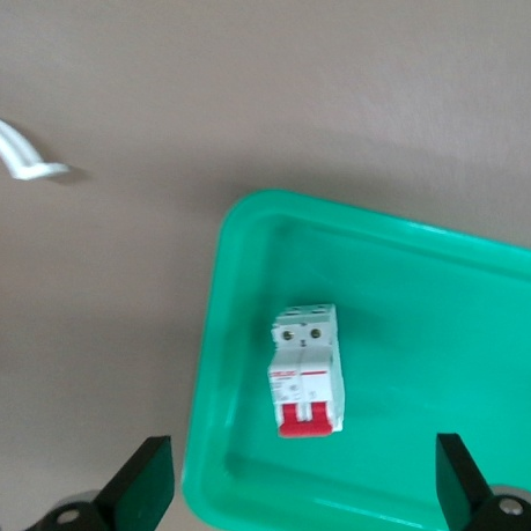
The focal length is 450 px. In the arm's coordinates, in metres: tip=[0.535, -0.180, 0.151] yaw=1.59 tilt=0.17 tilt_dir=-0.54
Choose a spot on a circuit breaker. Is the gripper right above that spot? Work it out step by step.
Circuit breaker: pixel (305, 370)
Where the gripper would land: (331, 326)
Offset right in the picture ≈ -0.012 m
Offset up in the picture ≈ -0.018 m
Picture right, in the arm's axes = (cos(yaw), sin(yaw)) = (cos(1.59), sin(1.59)) = (-0.019, 1.000)
Picture up, in the arm's axes = (-sin(yaw), cos(yaw)) = (-1.000, -0.019)
Move = offset right × picture right + offset up × picture up = -0.012 × (-0.019, 1.000) + (-0.018) × (-1.000, -0.019) = (0.018, -0.012) m
New position = tip + move = (0.535, -0.180) + (0.018, -0.012) = (0.553, -0.192) m
Length of the move = √(0.018² + (-0.012)²) = 0.022 m
Lined up (within 0.02 m)? 0.022 ≥ 0.02, so no
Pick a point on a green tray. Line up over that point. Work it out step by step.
Green tray: pixel (447, 243)
Where the gripper would land: (331, 326)
Offset right in the picture ≈ 0.070 m
Offset up in the picture ≈ 0.050 m
Picture right, in the arm's axes = (cos(yaw), sin(yaw)) = (cos(1.59), sin(1.59)) = (-0.019, 1.000)
Picture up, in the arm's axes = (-sin(yaw), cos(yaw)) = (-1.000, -0.019)
Move = offset right × picture right + offset up × picture up = 0.070 × (-0.019, 1.000) + 0.050 × (-1.000, -0.019) = (-0.051, 0.069) m
New position = tip + move = (0.535, -0.180) + (-0.051, 0.069) = (0.484, -0.111) m
Length of the move = √((-0.051)² + 0.069²) = 0.086 m
Lined up to begin with (within 0.02 m)? 0.086 ≥ 0.02, so no
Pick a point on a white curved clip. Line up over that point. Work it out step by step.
White curved clip: pixel (7, 149)
Where the gripper would land: (331, 326)
Offset right in the picture ≈ -0.208 m
Offset up in the picture ≈ 0.110 m
Picture right, in the arm's axes = (cos(yaw), sin(yaw)) = (cos(1.59), sin(1.59)) = (-0.019, 1.000)
Picture up, in the arm's axes = (-sin(yaw), cos(yaw)) = (-1.000, -0.019)
Move = offset right × picture right + offset up × picture up = -0.208 × (-0.019, 1.000) + 0.110 × (-1.000, -0.019) = (-0.106, -0.210) m
New position = tip + move = (0.535, -0.180) + (-0.106, -0.210) = (0.429, -0.390) m
Length of the move = √((-0.106)² + (-0.210)²) = 0.235 m
Lined up to begin with (within 0.02 m)? 0.235 ≥ 0.02, so no
